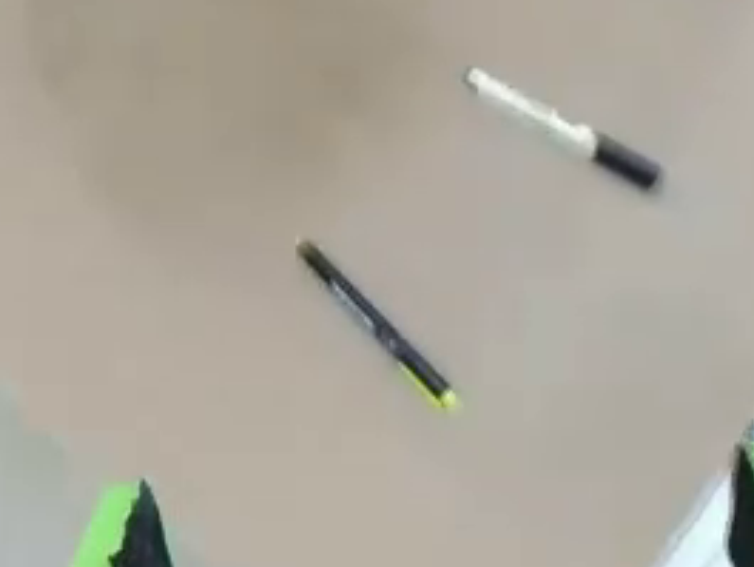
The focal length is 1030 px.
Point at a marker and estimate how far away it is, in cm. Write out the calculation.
Position in the image: (579, 141)
Edges: (464, 76), (657, 180)
Size in pixels = sqrt((657 - 464)**2 + (180 - 76)**2) = 219 px
Actual size ~ 13.8 cm
Distance from the camera = focal length * actual size / size in pixels = 1030 * 13.8 / 219 = 64.9 cm
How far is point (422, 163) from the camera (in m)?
0.64
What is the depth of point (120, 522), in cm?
12.6
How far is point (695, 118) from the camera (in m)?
0.64
